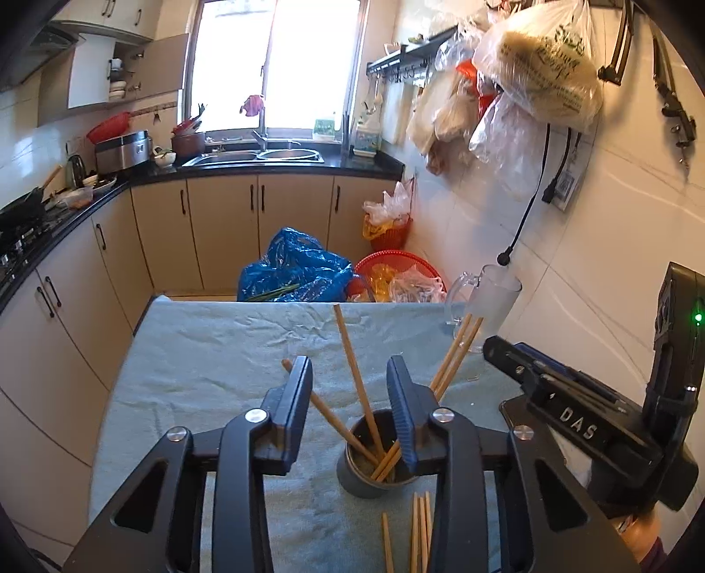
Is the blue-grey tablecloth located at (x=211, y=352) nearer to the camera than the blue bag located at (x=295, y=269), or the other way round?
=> The blue-grey tablecloth.
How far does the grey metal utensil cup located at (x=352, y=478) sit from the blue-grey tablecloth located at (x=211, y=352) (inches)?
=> 11.3 in.
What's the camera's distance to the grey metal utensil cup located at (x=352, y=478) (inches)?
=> 8.6 in.
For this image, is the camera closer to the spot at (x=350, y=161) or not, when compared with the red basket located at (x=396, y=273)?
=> No.
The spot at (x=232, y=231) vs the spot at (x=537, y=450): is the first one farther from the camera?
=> Yes.
